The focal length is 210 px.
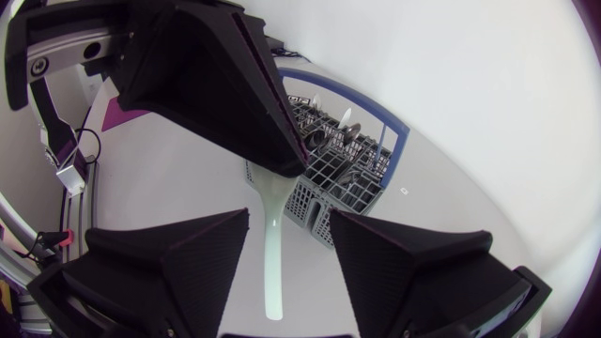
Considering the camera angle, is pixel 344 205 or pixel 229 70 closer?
pixel 229 70

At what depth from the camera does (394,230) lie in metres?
0.064

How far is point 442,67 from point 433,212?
41.2 centimetres

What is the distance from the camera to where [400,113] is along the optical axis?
656mm

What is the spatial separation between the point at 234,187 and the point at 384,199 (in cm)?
30.0

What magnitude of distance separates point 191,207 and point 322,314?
28.1 centimetres

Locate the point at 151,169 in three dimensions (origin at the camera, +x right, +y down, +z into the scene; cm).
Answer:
(-30.6, 2.5, 39.5)

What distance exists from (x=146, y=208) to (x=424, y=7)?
857 mm

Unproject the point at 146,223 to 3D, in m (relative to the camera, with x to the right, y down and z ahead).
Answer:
(-0.260, 0.118, 0.306)

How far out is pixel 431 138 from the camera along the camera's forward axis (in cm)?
58.3

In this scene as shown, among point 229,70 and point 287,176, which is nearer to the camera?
point 229,70

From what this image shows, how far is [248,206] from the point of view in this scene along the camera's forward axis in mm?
365

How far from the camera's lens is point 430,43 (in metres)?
0.463

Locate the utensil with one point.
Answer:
(272, 258)

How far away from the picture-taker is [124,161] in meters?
0.397

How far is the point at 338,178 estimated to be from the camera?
0.270 m

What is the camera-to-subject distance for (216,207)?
354 mm

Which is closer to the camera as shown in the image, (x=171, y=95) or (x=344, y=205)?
(x=171, y=95)
